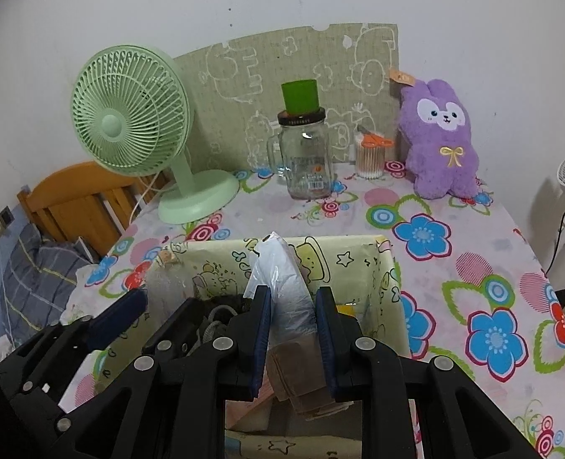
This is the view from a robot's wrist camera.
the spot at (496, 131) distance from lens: 0.387m
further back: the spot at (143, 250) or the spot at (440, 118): the spot at (143, 250)
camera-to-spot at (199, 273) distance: 0.233m
